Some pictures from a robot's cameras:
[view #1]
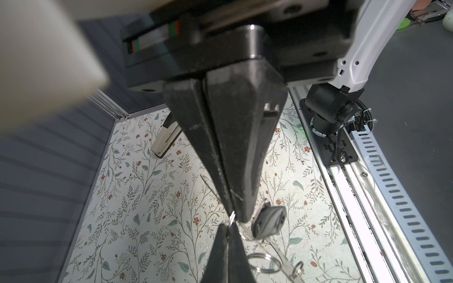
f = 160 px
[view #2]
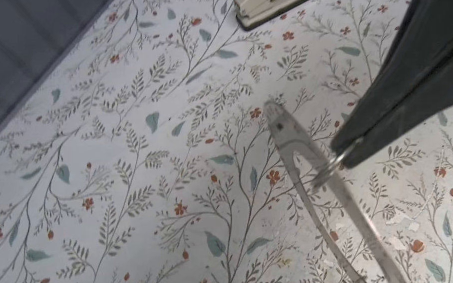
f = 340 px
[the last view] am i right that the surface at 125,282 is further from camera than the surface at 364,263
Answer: Yes.
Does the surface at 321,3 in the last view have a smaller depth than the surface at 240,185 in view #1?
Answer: No.
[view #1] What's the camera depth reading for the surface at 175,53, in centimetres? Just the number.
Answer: 6.4
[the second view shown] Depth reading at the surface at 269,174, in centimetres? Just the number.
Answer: 37.3
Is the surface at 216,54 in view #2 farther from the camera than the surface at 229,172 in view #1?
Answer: Yes.
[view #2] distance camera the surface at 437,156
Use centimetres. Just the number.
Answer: 31.2
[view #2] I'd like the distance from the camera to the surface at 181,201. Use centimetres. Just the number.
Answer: 39.4
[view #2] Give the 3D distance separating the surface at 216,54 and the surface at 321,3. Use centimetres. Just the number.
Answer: 16.5
